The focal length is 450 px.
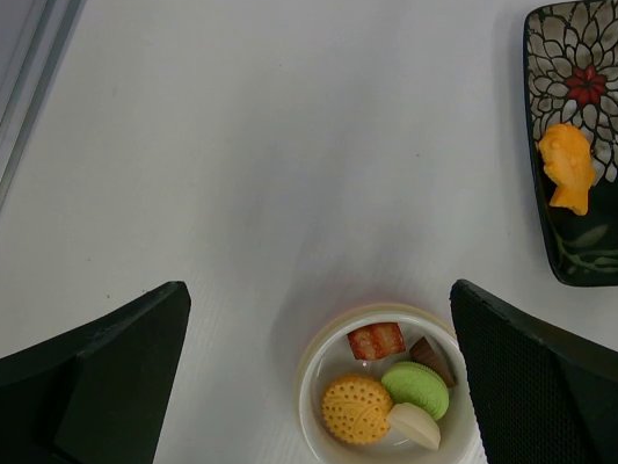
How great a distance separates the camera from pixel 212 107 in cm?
32.9

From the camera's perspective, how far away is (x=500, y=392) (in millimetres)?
107

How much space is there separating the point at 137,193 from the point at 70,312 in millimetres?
98

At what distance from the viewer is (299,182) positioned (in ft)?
1.068

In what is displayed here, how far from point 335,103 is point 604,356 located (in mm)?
272

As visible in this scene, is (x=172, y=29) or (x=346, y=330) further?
(x=172, y=29)

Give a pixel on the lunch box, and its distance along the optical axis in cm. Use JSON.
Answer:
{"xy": [322, 414], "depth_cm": 29.6}

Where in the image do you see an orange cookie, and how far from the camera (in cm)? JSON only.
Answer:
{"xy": [356, 407], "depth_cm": 28.6}

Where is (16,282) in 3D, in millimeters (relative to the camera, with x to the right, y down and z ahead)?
(-211, 36, 326)

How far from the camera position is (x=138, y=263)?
32.5 cm

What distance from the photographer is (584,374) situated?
0.241 ft

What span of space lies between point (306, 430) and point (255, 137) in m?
0.199

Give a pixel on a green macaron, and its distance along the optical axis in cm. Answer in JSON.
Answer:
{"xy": [415, 385], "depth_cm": 27.9}

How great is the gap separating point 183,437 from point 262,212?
170mm

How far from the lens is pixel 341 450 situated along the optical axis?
28.5 centimetres

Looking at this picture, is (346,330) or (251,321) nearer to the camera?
(346,330)

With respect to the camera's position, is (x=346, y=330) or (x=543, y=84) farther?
(x=543, y=84)

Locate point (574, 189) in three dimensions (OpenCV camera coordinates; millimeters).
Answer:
(177, -28, 297)

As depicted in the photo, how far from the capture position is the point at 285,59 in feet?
1.080

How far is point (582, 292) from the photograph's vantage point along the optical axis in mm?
318
